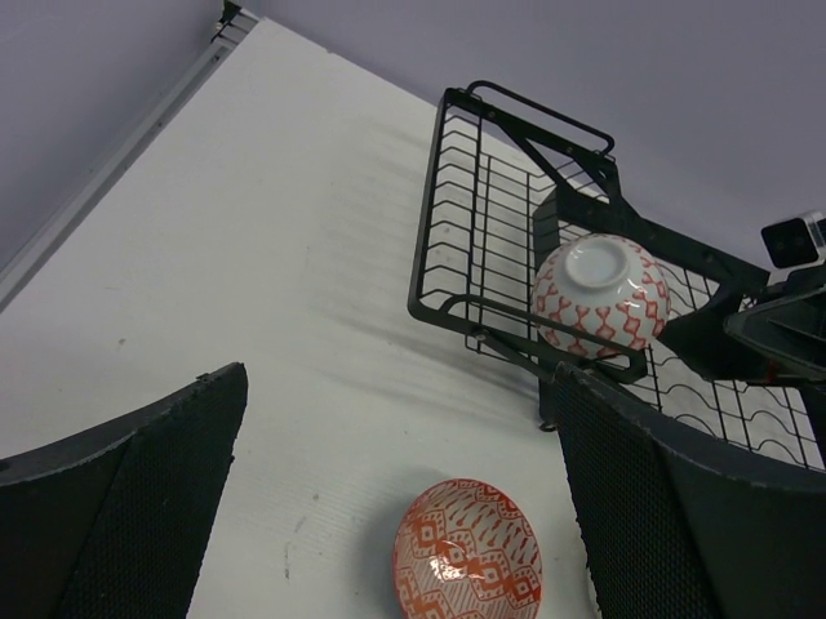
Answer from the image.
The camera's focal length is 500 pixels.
Where is the red-and-white bowl seen at x=466, y=551 left-right relative to the gripper fingers, and how far (cm)? Number only. Use signs: + is right.
4.1
I need the approach-axis distance from the fingertips to the red-and-white bowl seen at x=466, y=551. Report lengths in cm. Number only.
3.4
